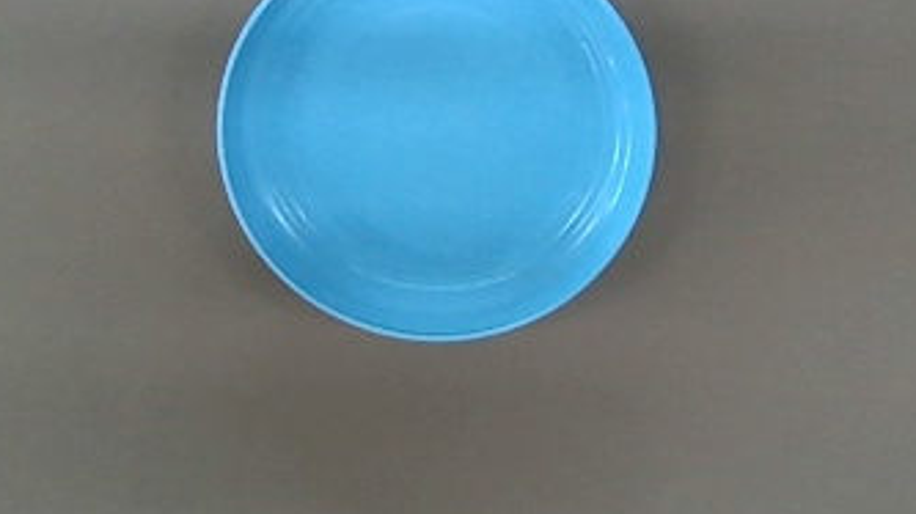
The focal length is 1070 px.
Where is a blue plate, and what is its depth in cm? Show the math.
Pixel: (438, 114)
Opposite edges: (218, 130), (653, 130)
Size in the image = 653 - 218 = 435 px
True size ~ 19.6 cm
Distance from the camera = focal length * true size / size in the image = 1070 * 19.6 / 435 = 48.2 cm
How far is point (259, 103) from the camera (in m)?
0.49
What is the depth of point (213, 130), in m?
0.50
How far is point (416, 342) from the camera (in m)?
0.54
